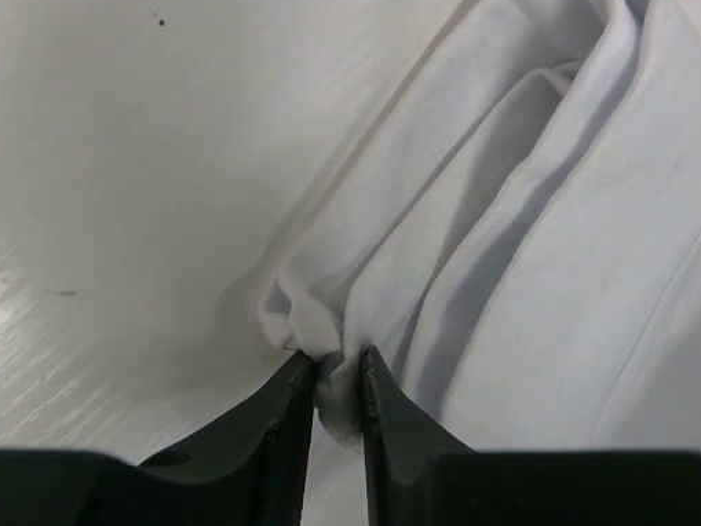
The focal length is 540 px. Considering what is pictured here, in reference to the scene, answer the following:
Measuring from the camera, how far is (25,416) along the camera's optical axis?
12.8 centimetres

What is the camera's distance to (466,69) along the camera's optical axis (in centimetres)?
15.0

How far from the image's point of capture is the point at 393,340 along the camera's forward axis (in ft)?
0.516

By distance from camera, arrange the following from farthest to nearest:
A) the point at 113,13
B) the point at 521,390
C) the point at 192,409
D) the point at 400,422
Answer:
the point at 521,390
the point at 192,409
the point at 113,13
the point at 400,422

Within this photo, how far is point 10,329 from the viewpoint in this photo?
4.84 inches

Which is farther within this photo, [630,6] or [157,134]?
[630,6]

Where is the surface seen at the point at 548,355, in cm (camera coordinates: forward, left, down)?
(18.2, -6.8, 3.2)

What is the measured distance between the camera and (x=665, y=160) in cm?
18.2

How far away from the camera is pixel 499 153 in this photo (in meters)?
0.160

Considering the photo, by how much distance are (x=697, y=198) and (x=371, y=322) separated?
0.435ft

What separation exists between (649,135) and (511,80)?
2.15 inches

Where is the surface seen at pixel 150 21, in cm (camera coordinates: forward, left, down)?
(11.9, 4.3, -5.2)

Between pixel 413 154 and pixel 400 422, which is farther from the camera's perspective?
pixel 413 154

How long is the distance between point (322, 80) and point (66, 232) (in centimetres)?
7.0

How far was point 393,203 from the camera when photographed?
15.1 cm

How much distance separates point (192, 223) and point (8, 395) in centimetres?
5.9

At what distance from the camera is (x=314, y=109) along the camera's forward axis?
0.450 ft

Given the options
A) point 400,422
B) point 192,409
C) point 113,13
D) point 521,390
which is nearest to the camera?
point 400,422

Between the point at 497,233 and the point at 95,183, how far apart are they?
0.110 metres

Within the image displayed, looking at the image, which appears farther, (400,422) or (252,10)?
(252,10)

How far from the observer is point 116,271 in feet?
0.422

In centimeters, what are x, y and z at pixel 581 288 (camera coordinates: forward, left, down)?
(18.1, -7.8, 0.9)

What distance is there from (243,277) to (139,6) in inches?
2.55
